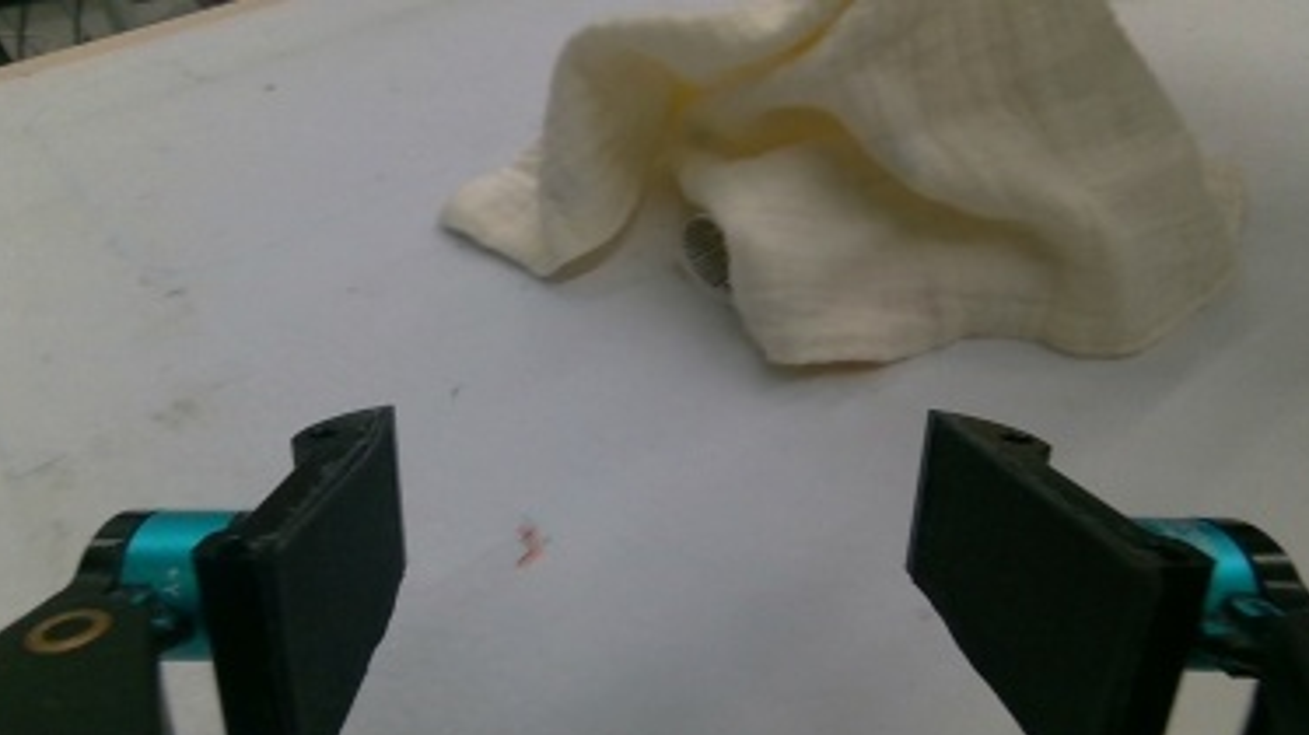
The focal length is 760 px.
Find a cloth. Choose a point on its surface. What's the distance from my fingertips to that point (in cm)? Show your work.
Where the fingertips would meet: pixel (649, 470), depth ≈ 11.4 cm
Cloth: pixel (925, 194), depth ≈ 21.1 cm
Forward = object depth - fingertip depth = 21.1 - 11.4 = 9.7 cm
Right of the fingertips ≈ 8.5 cm
Down from the fingertips ≈ -7.1 cm
Straight-line distance = sqrt(forward^2 + right^2 + down^2) = sqrt(9.7^2 + 8.5^2 + (-7.1)^2) = 14.7 cm
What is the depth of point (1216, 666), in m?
0.072
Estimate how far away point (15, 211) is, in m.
0.279
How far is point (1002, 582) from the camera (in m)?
0.086
